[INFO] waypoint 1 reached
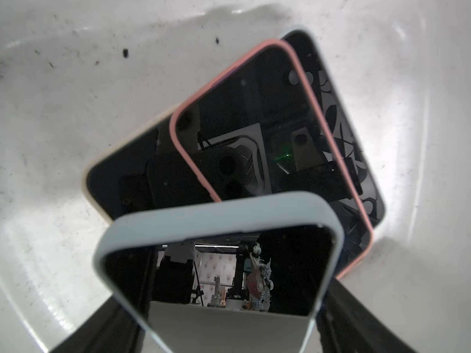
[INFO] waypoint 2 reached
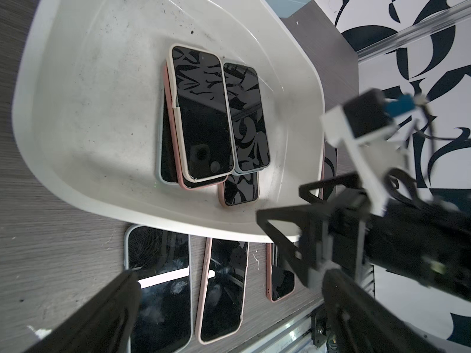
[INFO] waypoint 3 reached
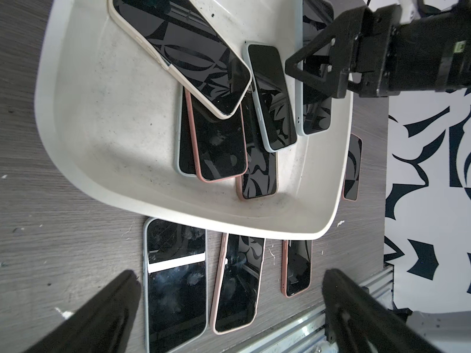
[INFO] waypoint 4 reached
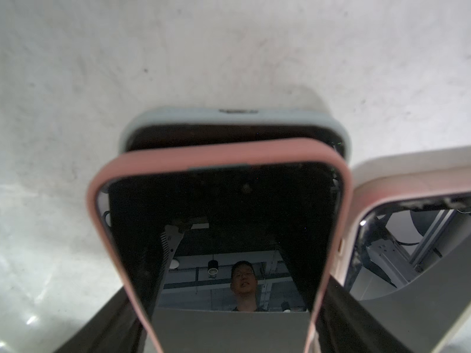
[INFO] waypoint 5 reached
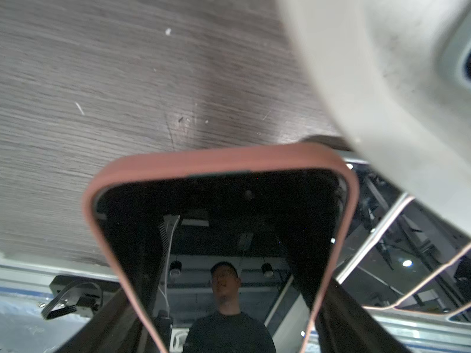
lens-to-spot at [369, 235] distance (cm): 17
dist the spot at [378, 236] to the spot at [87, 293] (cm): 29
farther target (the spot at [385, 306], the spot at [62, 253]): spot at [385, 306]
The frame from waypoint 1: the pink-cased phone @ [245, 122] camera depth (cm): 10
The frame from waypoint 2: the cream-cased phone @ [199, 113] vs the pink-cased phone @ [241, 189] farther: pink-cased phone
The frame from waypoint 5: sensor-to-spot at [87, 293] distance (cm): 21
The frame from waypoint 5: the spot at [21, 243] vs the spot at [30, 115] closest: spot at [30, 115]
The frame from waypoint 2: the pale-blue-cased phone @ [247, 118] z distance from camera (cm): 29
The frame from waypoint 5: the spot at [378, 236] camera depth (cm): 17
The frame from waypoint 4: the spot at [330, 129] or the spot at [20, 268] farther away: spot at [20, 268]
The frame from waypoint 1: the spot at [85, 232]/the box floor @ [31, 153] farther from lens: spot at [85, 232]
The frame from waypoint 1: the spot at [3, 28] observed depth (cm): 9
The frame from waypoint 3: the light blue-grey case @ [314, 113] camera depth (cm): 26
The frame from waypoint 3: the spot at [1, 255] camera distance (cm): 15
